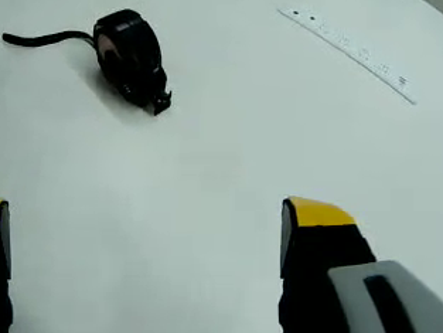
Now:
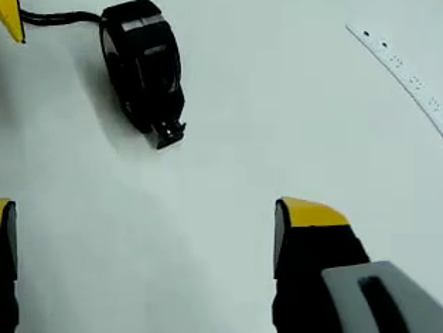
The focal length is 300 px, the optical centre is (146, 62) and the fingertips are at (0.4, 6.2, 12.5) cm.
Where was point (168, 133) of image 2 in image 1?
[159, 102]
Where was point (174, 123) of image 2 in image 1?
[162, 94]
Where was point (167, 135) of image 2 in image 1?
[159, 103]
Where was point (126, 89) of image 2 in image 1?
[123, 76]
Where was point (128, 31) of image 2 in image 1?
[121, 31]
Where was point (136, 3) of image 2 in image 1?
[122, 12]
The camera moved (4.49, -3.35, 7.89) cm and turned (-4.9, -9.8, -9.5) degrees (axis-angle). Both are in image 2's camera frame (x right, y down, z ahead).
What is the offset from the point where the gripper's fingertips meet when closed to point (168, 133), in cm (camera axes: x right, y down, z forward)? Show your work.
Match in image 1: (159, 102)
Lens distortion: small
Corrected for the turn = (159, 102) rotated by (4.9, 9.8, 9.5) degrees = (206, 83)
Parallax in y = 83 - 133 = -50 px
Pixels from centre = 83 - 62 = 21 px
Depth = (focal length * move down - pixels from centre * move ahead) / parallax = (300 * (-3.35) - 21 * 7.89) / (-50) = (-1005 - 165.69) / (-50) = -1170.69 / (-50) = 23.4 cm
Right of the camera ~ 1.7 cm
Down from the camera ~ 5.7 cm
From the fingertips = (right, down, depth) - fingertips = (1.7, 5.7, 23.4) - (0.4, 6.2, 12.5) = (1.3, -0.5, 10.9) cm
Would closing now pinch that exact spot? no
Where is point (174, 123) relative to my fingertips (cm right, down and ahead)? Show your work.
Match in image 1: (162, 94)
Lens distortion: small
Corrected for the turn = (162, 94) rotated by (4.9, 9.8, 9.5) degrees = (210, 75)
Parallax in y = 75 - 123 = -48 px
Pixels from centre = 75 - 62 = 13 px
Depth = (focal length * move down - pixels from centre * move ahead) / parallax = (300 * (-3.35) - 13 * 7.89) / (-48) = (-1005 - 102.57) / (-48) = -1107.57 / (-48) = 23.1 cm
Right of the camera ~ 2.2 cm
Down from the camera ~ 4.8 cm
From the fingertips = (right, down, depth) - fingertips = (2.2, 4.8, 23.1) - (0.4, 6.2, 12.5) = (1.8, -1.4, 10.6) cm
Would closing now pinch that exact spot? no
